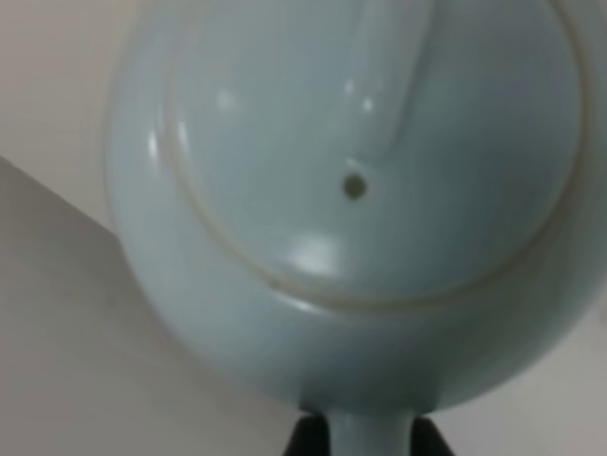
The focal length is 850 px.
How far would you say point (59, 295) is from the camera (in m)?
0.431

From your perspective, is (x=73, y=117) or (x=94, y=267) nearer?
(x=73, y=117)

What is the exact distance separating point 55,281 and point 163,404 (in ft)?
0.269

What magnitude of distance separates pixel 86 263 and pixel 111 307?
0.087 ft

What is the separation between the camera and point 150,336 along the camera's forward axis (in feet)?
1.417

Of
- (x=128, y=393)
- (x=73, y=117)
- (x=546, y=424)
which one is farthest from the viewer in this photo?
(x=128, y=393)

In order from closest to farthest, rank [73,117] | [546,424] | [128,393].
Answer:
[546,424] < [73,117] < [128,393]

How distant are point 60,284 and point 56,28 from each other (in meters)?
0.147

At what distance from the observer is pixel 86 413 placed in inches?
16.29

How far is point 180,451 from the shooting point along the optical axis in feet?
1.362

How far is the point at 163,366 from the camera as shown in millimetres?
428

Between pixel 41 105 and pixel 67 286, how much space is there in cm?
9.6

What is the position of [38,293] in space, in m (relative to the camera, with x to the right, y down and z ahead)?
(-0.130, 0.032, 0.429)

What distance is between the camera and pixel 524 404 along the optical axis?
33.2 centimetres

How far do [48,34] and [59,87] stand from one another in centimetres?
3.1

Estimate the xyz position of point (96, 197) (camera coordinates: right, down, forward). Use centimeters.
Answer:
(-10.0, -1.5, 42.0)

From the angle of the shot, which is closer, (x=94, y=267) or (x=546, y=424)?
(x=546, y=424)

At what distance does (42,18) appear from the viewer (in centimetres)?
33.3

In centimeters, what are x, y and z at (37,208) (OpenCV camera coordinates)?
(-13.5, -1.0, 44.3)

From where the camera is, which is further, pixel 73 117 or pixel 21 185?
pixel 21 185

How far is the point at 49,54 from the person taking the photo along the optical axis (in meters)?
0.349

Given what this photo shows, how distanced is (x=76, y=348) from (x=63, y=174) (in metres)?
0.085

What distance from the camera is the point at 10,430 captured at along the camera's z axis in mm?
403
